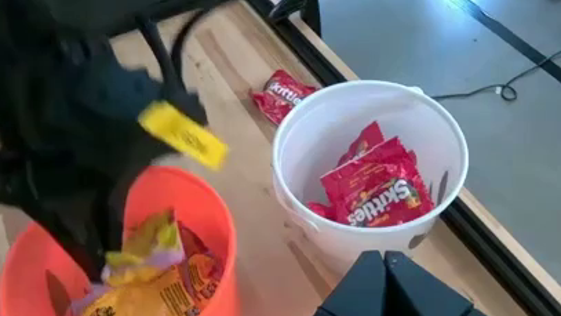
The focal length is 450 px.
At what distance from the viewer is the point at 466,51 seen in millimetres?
1878

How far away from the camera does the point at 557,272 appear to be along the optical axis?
1211mm

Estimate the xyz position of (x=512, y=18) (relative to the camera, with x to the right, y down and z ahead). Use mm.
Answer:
(1074, -650, 1991)

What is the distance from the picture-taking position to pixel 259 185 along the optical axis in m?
0.47

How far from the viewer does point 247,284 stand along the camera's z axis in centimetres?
39.8

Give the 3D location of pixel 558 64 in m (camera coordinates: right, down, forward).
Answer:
(1.177, -0.402, 1.773)

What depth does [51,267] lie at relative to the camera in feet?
1.10

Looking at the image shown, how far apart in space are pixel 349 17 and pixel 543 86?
917mm

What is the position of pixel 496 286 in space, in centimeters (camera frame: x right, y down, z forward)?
(19.1, 11.3, 36.5)

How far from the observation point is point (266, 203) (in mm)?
451

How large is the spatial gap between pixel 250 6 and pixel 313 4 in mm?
97

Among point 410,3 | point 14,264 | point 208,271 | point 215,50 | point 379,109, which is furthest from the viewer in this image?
point 410,3

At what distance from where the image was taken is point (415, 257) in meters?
0.39

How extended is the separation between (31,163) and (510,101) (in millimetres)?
1772

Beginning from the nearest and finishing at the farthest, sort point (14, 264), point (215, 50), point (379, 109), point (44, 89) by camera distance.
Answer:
point (44, 89), point (14, 264), point (379, 109), point (215, 50)

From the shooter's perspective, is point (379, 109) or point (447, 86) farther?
point (447, 86)

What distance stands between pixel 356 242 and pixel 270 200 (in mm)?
158

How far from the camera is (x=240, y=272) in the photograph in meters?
0.41

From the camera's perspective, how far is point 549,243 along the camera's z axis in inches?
50.09

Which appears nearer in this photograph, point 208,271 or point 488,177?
point 208,271

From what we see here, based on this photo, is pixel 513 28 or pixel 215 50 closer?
pixel 215 50

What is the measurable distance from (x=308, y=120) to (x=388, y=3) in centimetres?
197.7

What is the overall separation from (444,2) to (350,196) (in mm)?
2066
